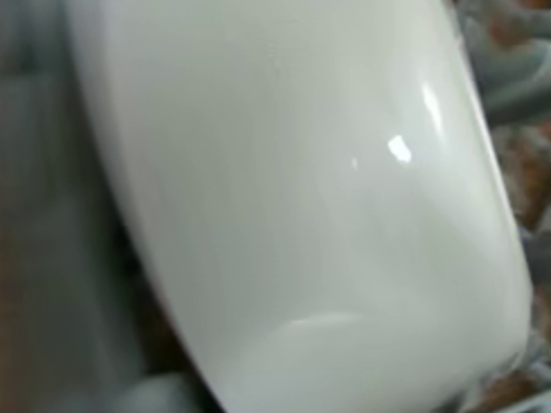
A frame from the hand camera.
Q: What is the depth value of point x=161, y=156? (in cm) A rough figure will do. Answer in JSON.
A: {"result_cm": 12}
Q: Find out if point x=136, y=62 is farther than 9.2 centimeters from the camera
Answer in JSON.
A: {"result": true}
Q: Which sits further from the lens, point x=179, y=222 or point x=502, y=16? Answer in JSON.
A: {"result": "point x=502, y=16"}
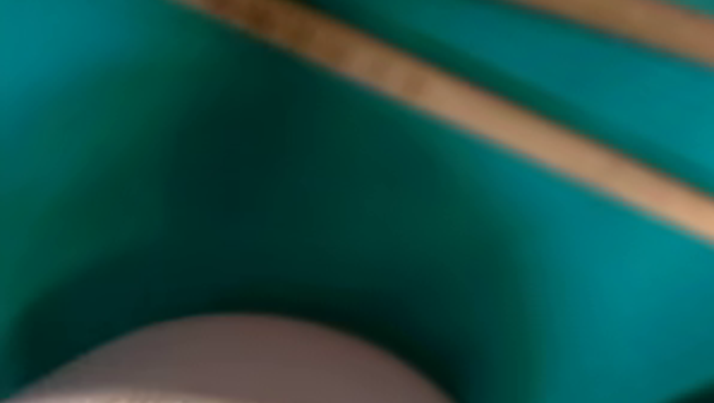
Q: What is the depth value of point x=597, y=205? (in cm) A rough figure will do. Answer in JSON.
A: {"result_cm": 14}
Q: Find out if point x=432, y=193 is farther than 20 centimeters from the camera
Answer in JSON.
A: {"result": false}
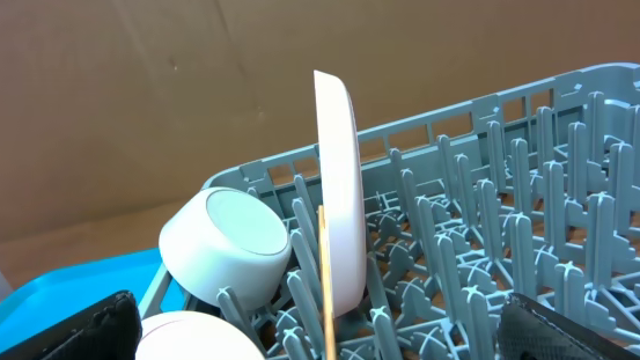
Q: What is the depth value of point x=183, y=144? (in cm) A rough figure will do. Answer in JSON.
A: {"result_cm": 65}
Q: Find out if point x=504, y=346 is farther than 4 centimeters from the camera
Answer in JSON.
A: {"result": true}
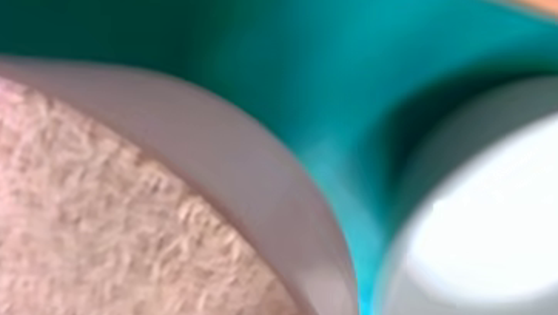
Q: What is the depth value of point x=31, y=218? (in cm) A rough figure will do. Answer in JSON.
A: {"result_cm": 13}
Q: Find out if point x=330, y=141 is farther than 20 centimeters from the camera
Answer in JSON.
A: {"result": false}
